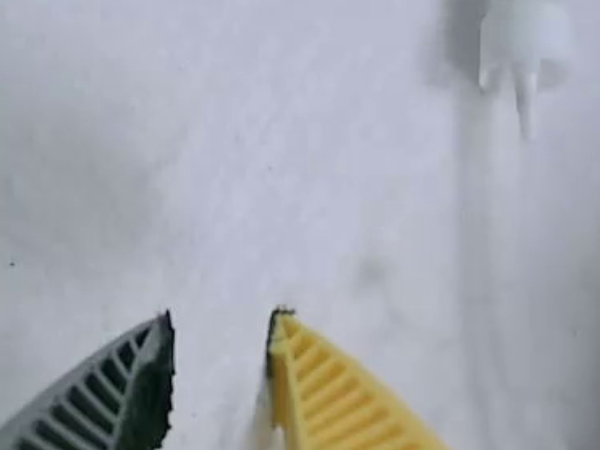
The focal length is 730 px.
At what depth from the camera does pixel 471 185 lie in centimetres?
21.8

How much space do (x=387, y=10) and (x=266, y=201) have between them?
7.1cm

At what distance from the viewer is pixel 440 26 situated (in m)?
0.226

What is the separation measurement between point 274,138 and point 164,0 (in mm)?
51

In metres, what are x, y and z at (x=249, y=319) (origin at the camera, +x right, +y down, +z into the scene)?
(-0.013, 0.025, 0.194)

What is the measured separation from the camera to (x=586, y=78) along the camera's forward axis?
0.767 feet

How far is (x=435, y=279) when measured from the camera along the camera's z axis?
0.209 m

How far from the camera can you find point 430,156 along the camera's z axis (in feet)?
0.711

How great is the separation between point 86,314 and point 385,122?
3.97 inches

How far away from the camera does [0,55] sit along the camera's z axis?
0.632 ft

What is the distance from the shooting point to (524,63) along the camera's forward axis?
0.734 feet

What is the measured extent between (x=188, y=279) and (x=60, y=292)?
33 mm

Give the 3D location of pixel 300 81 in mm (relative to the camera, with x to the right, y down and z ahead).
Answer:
(0, -41, 212)

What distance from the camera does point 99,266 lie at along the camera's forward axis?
0.616 feet

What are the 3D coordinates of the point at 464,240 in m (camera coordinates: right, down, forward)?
(0.047, 0.004, 0.214)

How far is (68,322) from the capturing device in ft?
0.600

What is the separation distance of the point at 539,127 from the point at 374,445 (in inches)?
5.92

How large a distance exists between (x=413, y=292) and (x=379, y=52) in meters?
0.071
